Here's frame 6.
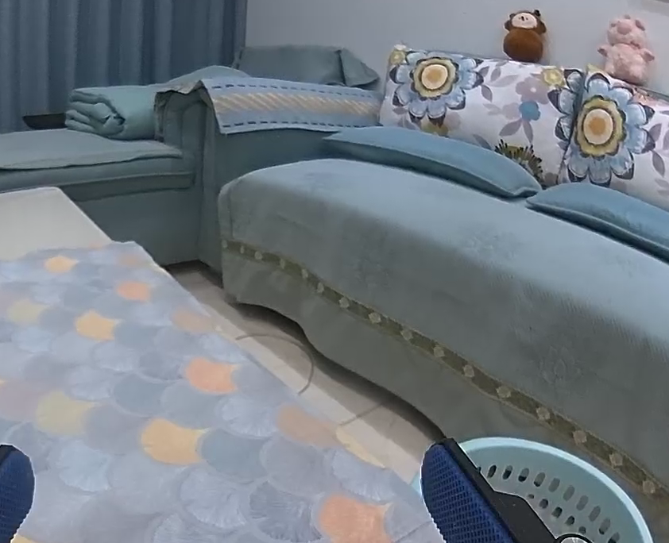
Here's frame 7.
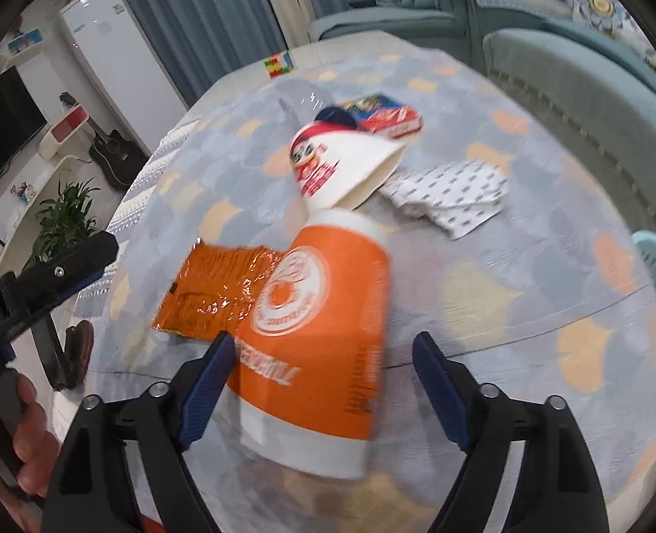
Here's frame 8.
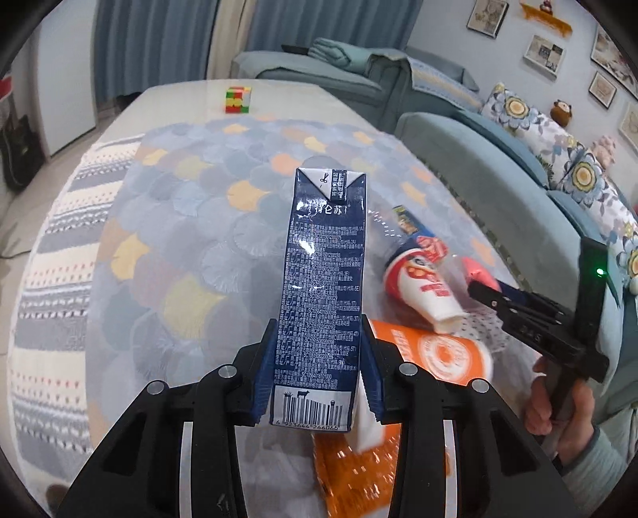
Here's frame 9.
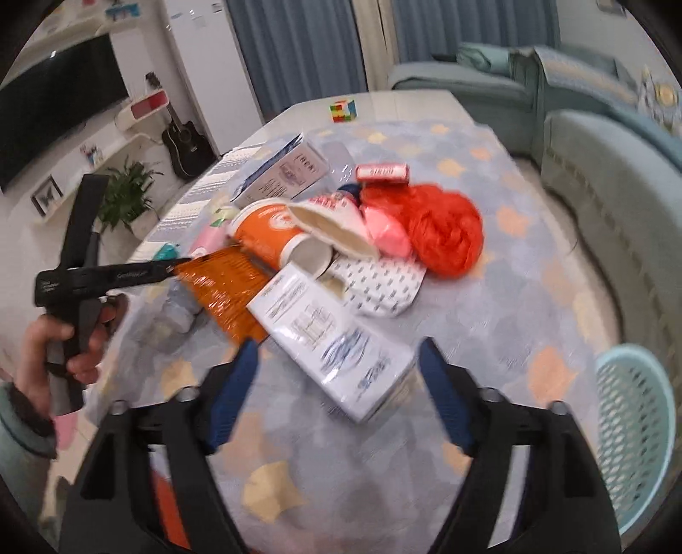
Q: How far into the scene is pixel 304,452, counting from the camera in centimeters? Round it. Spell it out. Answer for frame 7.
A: eight centimetres
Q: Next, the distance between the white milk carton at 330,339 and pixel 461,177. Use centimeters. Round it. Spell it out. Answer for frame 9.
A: thirty-two centimetres
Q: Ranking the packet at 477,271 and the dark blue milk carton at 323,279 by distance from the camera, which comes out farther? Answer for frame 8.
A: the packet
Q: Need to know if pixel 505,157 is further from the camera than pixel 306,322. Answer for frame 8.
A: yes
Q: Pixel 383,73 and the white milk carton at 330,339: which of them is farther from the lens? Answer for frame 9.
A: pixel 383,73
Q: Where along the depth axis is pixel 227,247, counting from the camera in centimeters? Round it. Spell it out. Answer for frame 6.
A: one hundred thirty-eight centimetres
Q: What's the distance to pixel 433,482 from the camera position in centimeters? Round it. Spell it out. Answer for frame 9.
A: thirteen centimetres
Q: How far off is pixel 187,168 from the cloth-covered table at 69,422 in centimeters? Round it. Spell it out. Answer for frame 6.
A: one hundred twenty-two centimetres
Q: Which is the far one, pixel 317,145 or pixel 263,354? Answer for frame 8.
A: pixel 317,145
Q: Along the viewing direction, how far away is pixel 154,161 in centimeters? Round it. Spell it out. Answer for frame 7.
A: forty-six centimetres
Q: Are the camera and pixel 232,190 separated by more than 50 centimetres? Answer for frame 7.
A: no
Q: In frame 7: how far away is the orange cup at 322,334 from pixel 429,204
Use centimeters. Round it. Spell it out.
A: eleven centimetres
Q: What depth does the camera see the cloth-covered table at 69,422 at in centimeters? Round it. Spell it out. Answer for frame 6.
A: thirty-two centimetres
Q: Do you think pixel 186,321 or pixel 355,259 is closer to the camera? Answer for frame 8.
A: pixel 355,259
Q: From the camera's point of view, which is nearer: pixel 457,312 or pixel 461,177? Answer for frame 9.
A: pixel 457,312
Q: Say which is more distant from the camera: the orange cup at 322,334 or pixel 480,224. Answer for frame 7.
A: pixel 480,224
